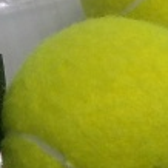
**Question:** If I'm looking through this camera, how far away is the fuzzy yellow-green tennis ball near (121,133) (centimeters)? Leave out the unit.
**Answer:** 8.1

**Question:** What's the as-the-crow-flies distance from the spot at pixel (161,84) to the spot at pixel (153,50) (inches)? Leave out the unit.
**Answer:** 0.4

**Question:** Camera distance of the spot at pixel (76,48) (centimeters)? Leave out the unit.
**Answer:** 9.3

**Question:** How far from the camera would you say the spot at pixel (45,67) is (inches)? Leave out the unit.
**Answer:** 3.7

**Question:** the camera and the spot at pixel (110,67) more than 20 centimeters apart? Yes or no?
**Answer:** no

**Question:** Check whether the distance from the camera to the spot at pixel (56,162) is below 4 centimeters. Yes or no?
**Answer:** no

